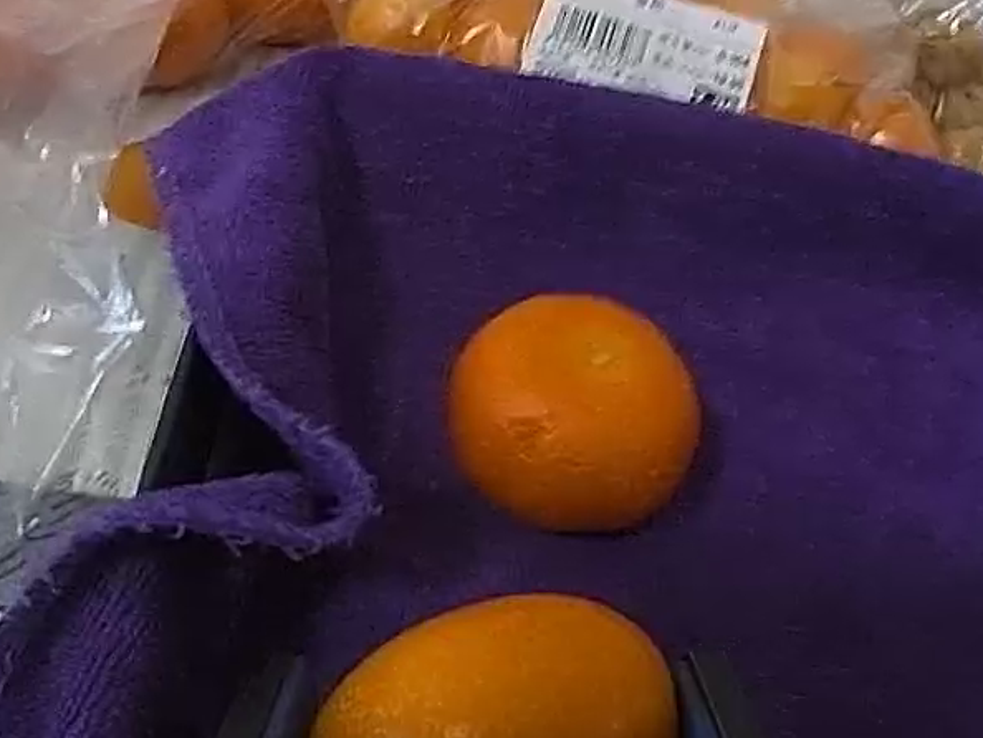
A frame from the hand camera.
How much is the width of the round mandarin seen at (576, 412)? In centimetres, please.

4.1

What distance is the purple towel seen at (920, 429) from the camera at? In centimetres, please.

19.8

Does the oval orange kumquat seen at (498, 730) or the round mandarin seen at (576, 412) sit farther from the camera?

round mandarin

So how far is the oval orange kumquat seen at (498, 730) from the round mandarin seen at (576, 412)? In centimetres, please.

6.2

